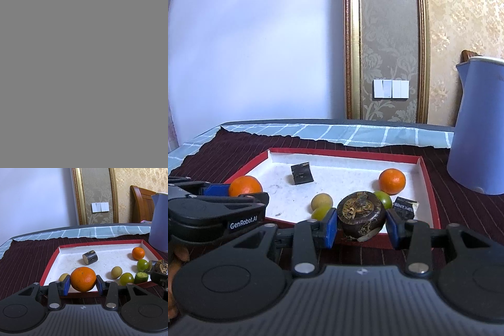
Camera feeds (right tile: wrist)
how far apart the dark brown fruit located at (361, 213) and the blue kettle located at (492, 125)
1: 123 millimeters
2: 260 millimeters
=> 2
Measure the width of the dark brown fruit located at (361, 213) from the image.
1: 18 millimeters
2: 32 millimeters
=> 2
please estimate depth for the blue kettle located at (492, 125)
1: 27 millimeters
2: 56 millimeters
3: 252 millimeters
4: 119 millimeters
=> 3
